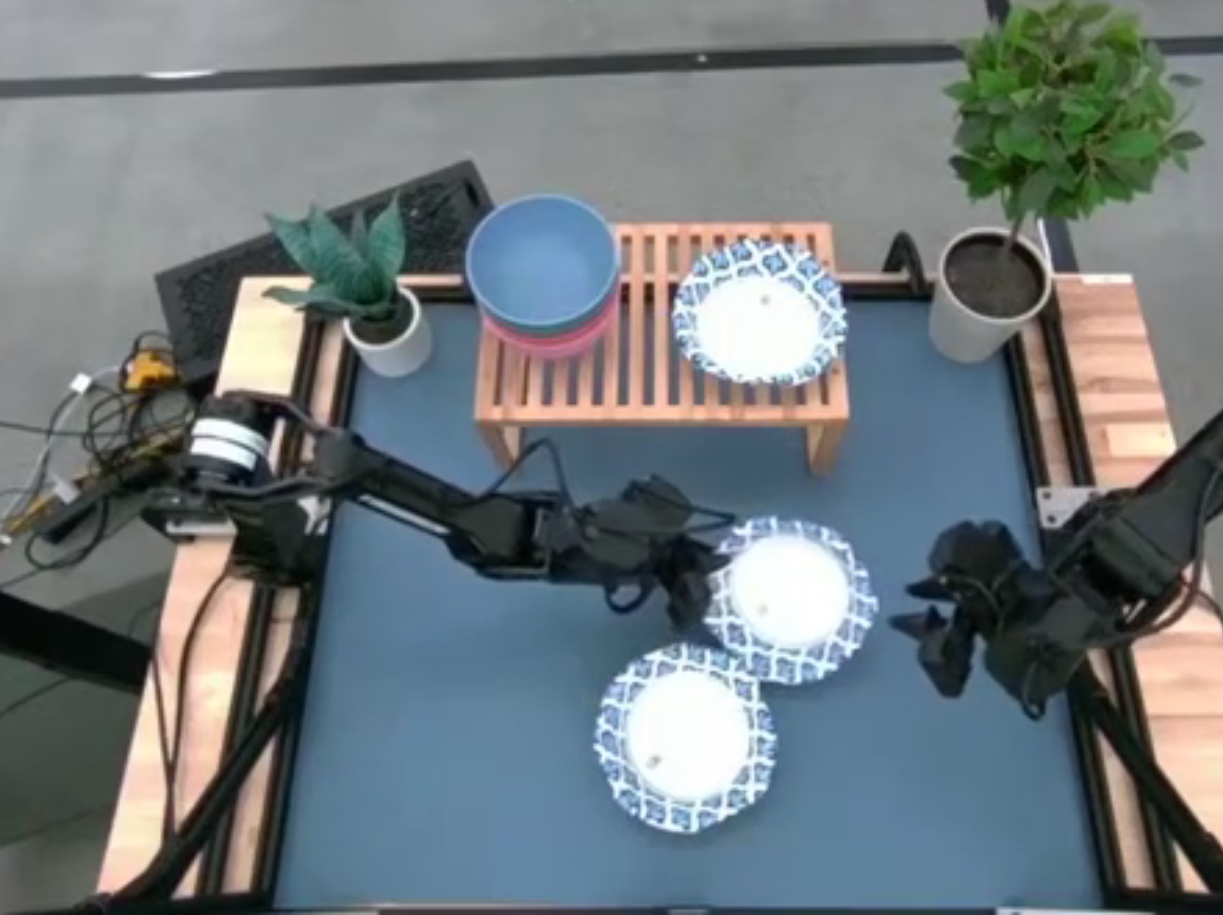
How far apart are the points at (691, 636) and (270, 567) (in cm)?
44.1
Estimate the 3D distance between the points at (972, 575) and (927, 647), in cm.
7.2
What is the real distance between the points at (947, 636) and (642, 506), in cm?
30.8
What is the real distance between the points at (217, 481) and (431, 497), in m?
0.164
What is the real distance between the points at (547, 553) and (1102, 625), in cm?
46.4
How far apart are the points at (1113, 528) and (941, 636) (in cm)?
17.1
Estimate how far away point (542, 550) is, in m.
0.802
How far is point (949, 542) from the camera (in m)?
0.769
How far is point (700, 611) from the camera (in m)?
0.833
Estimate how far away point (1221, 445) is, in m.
0.683
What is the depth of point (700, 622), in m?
0.842
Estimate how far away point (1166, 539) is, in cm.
67.1
